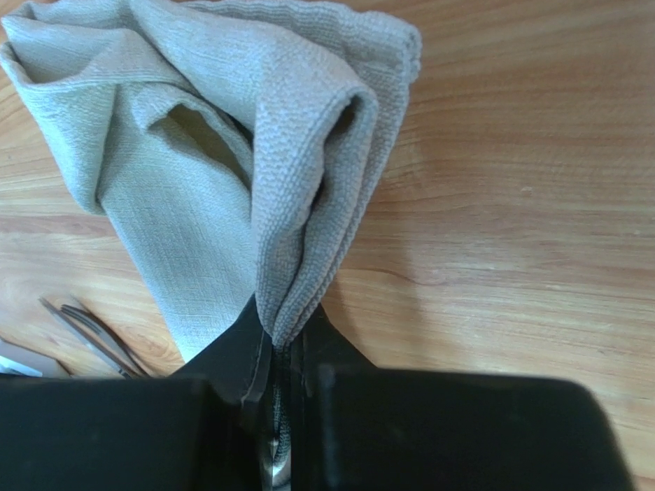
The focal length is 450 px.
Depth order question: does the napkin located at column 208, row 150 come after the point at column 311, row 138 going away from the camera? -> Yes.
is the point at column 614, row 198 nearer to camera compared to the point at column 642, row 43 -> No.
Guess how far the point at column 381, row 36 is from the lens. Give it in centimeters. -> 9.7
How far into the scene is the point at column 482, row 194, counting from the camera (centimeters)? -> 12.3
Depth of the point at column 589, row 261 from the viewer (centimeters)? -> 12.2
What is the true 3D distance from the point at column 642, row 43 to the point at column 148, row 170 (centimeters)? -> 13.2
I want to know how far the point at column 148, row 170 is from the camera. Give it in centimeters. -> 14.6
